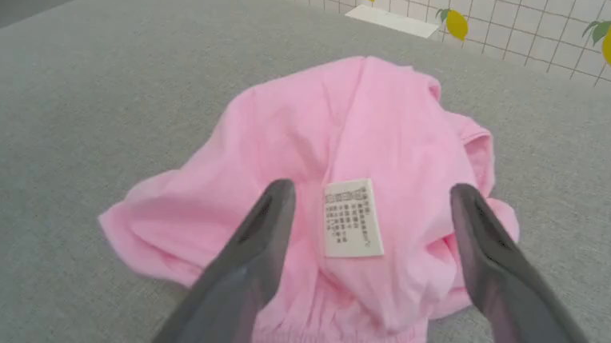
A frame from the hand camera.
If the gripper fingers can only open to 5cm, is the label narrow enough to fit between them? Answer in JSON.

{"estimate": true}

Camera directions only: what left/right, up/down and forward/back move takes the label seen at x=352, y=218 to the garment seen at x=334, y=189? Measure in centimetres. Count left and down and forward as positive. Answer in JSON.

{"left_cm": 1, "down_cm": -1, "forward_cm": 0}

